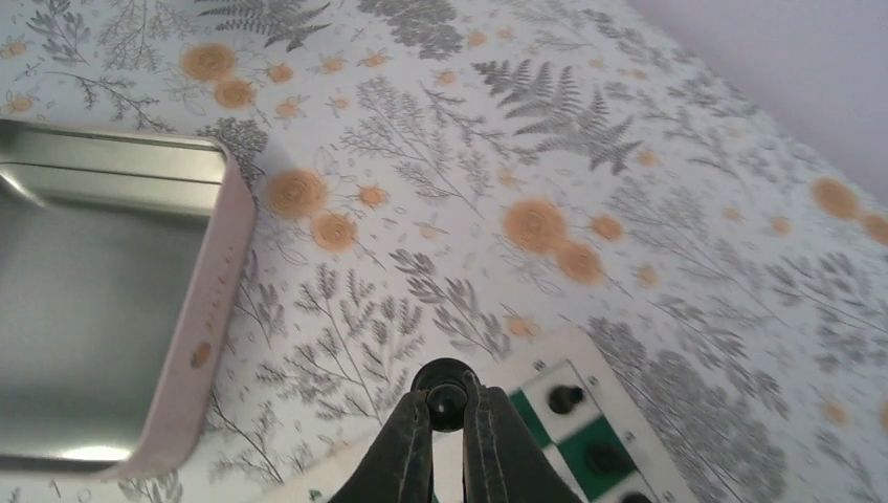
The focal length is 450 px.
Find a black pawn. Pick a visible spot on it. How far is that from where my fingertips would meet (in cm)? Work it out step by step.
Where the fingertips would meet: at (454, 415), depth ≈ 9.5 cm
Black pawn: at (565, 395), depth ≈ 27.5 cm
Ahead = object depth − fingertip depth = 27.5 − 9.5 = 18.0 cm
Right of the fingertips ≈ 7.2 cm
Down from the fingertips ≈ 5.2 cm
Total distance = √(ahead² + right² + down²) = √(18.0² + 7.2² + 5.2²) = 20.1 cm
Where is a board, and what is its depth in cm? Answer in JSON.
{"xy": [602, 429], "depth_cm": 27.1}
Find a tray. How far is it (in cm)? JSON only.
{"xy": [128, 209], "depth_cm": 29.7}
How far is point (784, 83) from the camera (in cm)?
38.6
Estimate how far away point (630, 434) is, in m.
0.272
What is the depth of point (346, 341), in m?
0.277
